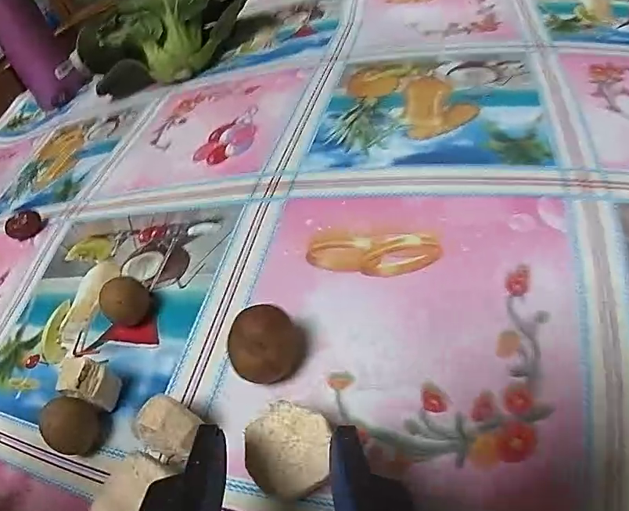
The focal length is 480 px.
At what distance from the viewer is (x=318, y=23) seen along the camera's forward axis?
1.264ft

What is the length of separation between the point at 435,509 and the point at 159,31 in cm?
37.4

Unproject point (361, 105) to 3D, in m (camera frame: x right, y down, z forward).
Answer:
(0.027, -0.086, 0.267)

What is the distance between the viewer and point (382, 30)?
0.340m

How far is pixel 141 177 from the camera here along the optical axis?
0.927 ft

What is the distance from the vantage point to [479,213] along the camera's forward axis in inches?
7.31

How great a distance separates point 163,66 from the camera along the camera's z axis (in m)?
0.359

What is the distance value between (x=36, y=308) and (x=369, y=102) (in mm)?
217

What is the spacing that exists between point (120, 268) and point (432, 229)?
0.483 ft

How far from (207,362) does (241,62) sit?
0.281 meters

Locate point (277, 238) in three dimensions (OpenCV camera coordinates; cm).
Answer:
(-1.6, -0.7, 20.7)

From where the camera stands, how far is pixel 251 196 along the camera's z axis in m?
0.232

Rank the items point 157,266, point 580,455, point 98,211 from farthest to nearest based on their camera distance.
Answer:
point 98,211 > point 157,266 > point 580,455

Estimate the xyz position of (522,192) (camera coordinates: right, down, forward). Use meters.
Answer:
(0.087, -0.028, 0.188)

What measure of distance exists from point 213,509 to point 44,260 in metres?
0.221

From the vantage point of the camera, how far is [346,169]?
0.227m

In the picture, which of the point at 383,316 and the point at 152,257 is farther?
the point at 152,257

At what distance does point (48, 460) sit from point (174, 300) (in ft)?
0.283

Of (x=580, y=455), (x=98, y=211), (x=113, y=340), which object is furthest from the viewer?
(x=98, y=211)

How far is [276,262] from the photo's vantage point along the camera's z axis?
0.646 ft

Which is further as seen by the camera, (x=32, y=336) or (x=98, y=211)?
(x=98, y=211)

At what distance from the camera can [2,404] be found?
0.185 meters

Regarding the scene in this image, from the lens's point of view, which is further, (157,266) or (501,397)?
(157,266)
